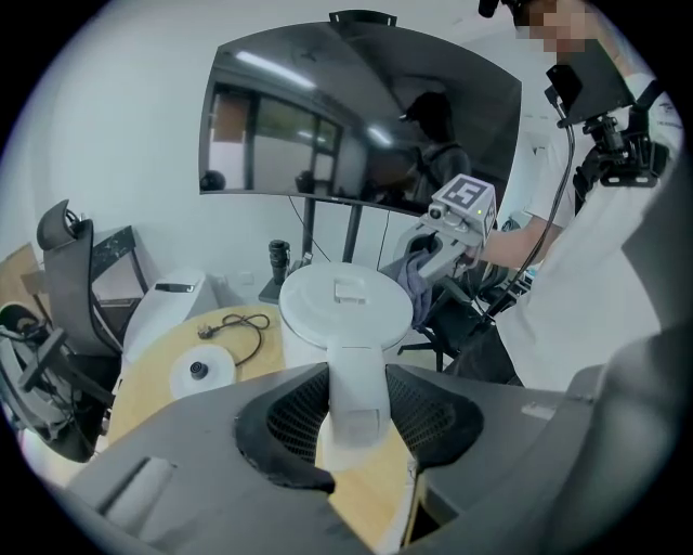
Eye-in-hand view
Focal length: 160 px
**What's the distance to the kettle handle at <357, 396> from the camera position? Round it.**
around 0.09 m

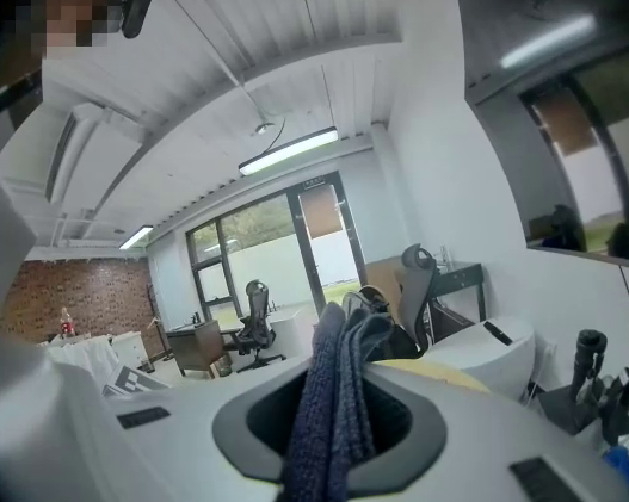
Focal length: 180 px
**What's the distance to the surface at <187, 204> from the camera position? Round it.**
around 3.09 m

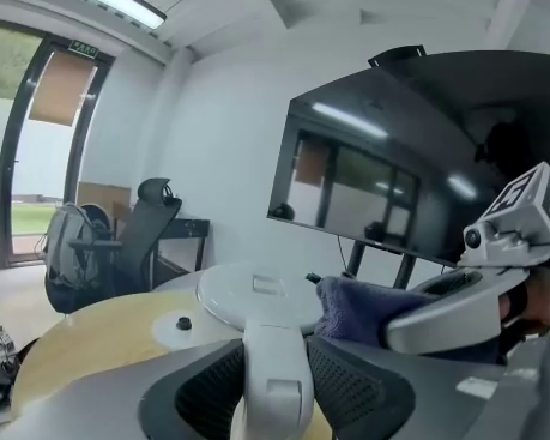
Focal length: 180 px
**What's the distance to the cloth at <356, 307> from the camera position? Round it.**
around 0.10 m

